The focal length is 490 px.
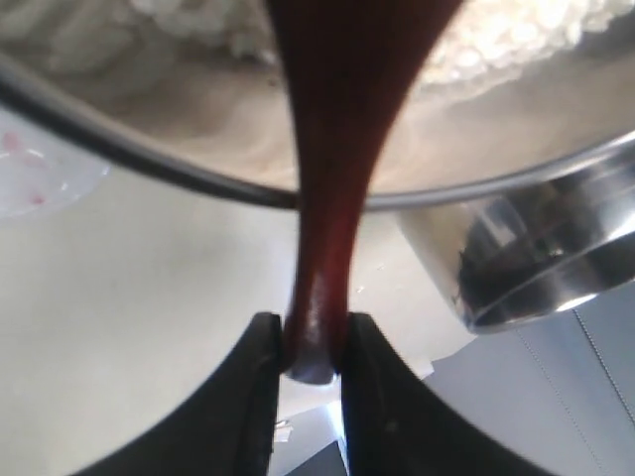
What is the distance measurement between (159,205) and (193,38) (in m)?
0.074

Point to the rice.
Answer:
(506, 41)

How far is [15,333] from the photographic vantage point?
215mm

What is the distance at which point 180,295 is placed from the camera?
0.777 feet

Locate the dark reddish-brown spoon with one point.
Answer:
(332,178)

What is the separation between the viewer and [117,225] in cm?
17.3

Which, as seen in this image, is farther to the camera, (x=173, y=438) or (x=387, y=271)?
(x=387, y=271)

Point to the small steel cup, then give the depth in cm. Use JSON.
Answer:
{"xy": [541, 262], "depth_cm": 9.6}

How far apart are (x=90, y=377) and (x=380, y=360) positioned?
25.4cm

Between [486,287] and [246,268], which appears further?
[246,268]

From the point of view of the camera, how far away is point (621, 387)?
78.5cm

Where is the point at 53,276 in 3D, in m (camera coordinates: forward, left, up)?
(0.187, 0.100, -0.022)

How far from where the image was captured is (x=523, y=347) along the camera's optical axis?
36.67 inches

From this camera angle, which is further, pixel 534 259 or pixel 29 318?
pixel 29 318

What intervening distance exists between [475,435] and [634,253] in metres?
0.100

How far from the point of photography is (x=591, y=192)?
9.4cm

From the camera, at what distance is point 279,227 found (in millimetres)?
213

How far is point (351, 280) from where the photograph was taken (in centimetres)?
29.7

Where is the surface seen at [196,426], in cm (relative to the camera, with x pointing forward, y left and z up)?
(7.0, 1.7, -3.0)

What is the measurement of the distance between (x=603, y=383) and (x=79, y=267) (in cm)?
87.0
